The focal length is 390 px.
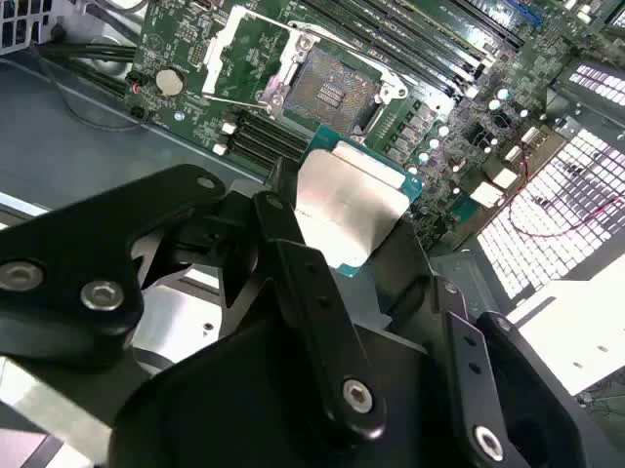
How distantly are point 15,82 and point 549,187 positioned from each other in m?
0.390

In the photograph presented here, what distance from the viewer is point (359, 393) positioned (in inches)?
2.45

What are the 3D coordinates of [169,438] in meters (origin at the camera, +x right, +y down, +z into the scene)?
(-0.019, 0.027, 0.051)

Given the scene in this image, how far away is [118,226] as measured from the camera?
0.078m

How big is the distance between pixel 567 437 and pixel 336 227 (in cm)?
9.2

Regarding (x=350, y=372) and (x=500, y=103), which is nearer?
(x=350, y=372)

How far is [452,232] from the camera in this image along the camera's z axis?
344mm

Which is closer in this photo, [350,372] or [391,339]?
[350,372]

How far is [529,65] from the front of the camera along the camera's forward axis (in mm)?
284

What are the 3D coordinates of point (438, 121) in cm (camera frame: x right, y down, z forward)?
(10.3, -8.9, 30.9)

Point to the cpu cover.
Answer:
(223, 50)

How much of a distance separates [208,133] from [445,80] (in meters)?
0.192

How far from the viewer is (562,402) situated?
89 millimetres

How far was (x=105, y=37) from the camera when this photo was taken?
297 mm

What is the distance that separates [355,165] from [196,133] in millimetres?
215

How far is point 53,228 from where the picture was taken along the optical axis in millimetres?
71

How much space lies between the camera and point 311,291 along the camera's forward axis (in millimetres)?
79

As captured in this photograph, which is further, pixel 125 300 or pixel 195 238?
pixel 195 238
